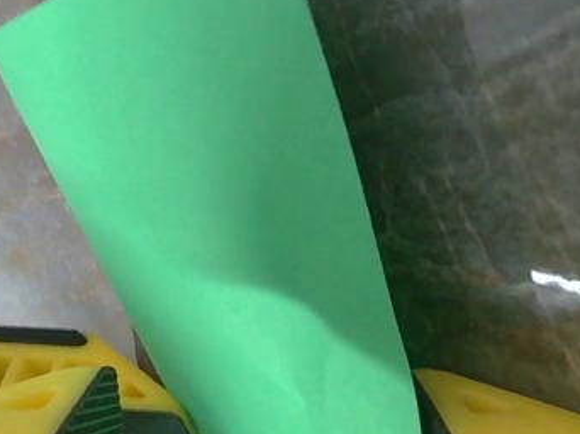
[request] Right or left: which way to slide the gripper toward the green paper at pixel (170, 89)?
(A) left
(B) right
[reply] (A)
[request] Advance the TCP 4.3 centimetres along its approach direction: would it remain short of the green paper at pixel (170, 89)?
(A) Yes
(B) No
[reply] (B)
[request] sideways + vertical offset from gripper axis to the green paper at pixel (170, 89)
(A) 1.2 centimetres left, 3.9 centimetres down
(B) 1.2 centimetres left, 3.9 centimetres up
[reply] (B)
